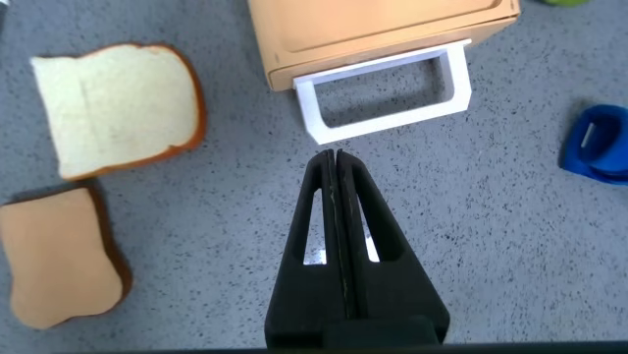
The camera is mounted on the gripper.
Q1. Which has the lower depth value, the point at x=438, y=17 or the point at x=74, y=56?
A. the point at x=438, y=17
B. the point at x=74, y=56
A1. A

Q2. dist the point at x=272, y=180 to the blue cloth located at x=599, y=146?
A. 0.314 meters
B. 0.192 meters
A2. A

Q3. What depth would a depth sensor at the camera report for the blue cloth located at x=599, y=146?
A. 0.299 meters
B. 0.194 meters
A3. A

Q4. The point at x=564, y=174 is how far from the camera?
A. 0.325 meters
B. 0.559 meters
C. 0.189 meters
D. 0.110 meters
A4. A

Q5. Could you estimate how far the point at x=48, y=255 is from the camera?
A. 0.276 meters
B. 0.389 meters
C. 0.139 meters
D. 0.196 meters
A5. A

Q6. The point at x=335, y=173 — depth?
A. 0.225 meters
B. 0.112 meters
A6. B

